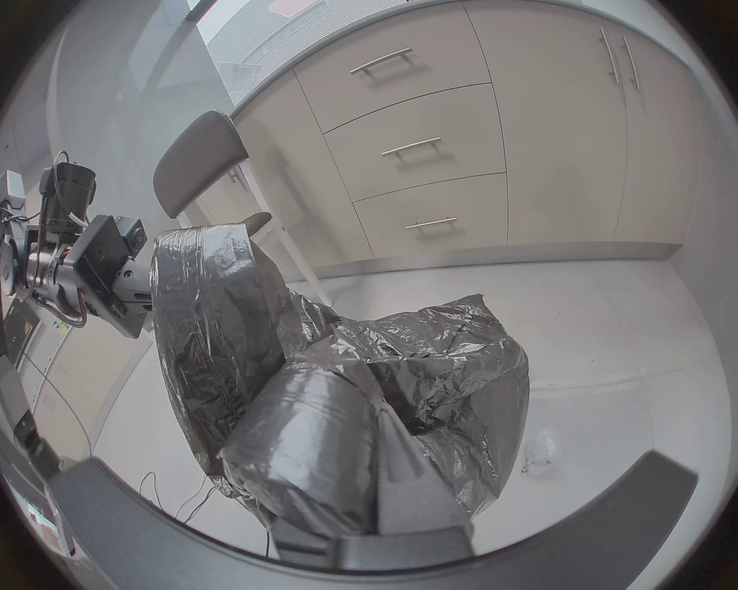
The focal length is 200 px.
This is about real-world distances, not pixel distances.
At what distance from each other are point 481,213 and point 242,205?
2.937 ft

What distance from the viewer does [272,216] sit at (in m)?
0.553

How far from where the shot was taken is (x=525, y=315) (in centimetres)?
48.0

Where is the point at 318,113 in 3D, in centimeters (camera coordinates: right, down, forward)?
(-13.7, -49.5, 43.0)

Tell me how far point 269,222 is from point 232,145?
0.250m

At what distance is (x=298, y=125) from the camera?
0.464 metres

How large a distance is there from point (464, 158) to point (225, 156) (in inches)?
25.21

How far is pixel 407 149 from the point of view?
1.481 feet

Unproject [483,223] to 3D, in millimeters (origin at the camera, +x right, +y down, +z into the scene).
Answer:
(333, -208, 526)

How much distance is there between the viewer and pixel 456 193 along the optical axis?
1.623 feet

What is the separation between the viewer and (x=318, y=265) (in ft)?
2.857

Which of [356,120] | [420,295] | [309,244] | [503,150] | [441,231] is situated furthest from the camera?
[309,244]

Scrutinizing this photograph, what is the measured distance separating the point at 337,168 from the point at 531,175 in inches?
21.01

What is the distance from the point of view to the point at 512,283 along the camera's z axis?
57.6cm

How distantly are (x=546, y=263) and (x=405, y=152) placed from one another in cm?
60.1

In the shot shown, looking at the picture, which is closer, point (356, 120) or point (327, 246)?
point (356, 120)

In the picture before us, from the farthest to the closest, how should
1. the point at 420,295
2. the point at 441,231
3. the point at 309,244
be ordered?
the point at 309,244 > the point at 420,295 > the point at 441,231

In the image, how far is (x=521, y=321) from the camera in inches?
18.58

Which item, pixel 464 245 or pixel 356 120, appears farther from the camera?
pixel 464 245

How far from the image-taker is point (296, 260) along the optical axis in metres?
0.669

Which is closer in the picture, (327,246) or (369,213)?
(369,213)

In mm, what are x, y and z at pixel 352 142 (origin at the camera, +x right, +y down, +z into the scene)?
(-45, -416, 476)

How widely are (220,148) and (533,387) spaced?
0.993m
